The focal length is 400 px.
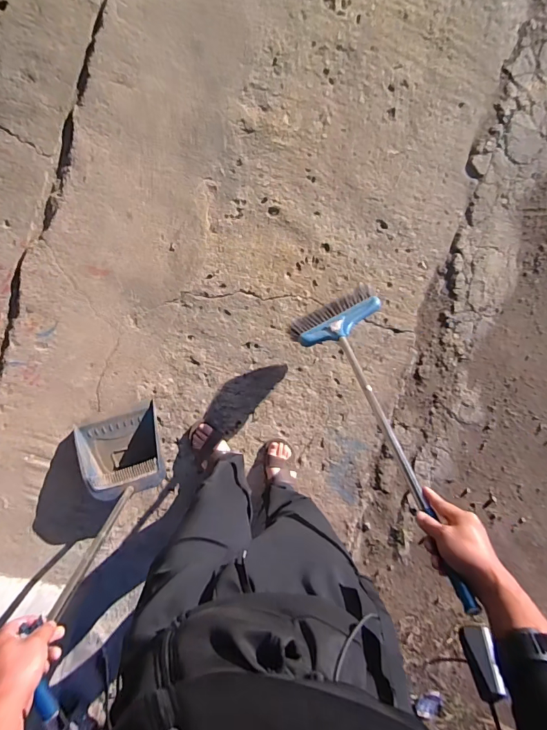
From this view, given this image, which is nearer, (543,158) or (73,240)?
(73,240)

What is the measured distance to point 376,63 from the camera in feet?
4.56

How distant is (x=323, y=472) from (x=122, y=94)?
56.19 inches

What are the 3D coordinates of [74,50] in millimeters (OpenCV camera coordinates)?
(-617, -974, 1247)

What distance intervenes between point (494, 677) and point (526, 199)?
161.9cm

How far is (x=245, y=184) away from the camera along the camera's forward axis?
133.9 cm

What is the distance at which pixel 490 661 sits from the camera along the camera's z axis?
463 millimetres

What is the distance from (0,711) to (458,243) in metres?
1.69

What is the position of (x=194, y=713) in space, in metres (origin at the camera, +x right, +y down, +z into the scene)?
(-0.062, 0.275, 0.318)

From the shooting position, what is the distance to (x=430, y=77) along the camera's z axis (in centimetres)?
143.3

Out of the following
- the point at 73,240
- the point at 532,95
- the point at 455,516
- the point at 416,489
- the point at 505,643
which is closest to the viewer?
the point at 505,643

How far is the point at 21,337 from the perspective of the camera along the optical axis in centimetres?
126.6

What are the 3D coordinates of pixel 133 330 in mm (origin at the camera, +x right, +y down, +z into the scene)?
(-454, -111, 1307)

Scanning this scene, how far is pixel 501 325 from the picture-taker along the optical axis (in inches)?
60.83

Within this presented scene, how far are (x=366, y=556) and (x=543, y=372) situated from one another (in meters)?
0.99

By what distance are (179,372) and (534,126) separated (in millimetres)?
1588

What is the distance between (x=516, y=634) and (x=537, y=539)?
1.43 m

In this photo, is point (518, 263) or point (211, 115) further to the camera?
point (518, 263)

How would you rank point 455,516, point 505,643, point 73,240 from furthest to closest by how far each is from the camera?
1. point 73,240
2. point 455,516
3. point 505,643

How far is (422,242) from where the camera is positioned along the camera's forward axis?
4.881 feet

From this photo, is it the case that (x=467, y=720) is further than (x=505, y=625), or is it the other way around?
(x=467, y=720)

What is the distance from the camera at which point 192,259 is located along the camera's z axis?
132.5 cm

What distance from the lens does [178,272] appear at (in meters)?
1.32
